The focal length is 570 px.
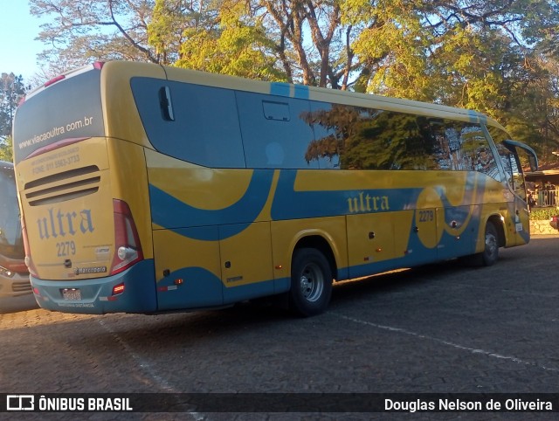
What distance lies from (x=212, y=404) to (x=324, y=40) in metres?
18.2

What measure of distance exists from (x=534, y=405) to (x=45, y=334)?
707cm

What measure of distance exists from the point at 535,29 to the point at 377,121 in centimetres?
1399

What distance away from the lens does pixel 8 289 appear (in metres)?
10.3

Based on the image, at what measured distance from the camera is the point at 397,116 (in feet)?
34.7

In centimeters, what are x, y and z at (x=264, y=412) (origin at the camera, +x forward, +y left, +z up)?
(463, 12, -164)

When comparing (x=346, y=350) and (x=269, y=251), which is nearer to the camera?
(x=346, y=350)

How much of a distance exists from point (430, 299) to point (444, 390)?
465 centimetres

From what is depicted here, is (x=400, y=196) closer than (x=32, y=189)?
No

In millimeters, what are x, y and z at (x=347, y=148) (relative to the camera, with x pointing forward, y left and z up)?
(9367, -1109, 1008)

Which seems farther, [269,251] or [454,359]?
[269,251]

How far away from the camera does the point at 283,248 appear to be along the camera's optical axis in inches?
315

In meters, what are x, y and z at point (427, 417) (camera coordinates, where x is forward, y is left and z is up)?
(4.40, -1.14, -1.59)

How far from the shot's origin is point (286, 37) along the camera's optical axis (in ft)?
70.7

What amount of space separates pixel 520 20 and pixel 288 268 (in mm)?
17272

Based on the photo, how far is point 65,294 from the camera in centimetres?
705

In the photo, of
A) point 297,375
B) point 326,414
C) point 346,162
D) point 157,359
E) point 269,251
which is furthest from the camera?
point 346,162

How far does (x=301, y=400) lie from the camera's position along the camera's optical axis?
4.87 m

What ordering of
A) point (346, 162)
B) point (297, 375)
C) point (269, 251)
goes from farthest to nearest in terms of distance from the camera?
point (346, 162) > point (269, 251) > point (297, 375)

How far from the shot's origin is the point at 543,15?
20.5m

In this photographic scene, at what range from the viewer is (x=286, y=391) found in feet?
16.8

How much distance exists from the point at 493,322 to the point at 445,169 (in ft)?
15.9

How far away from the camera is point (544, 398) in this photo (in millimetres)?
4637
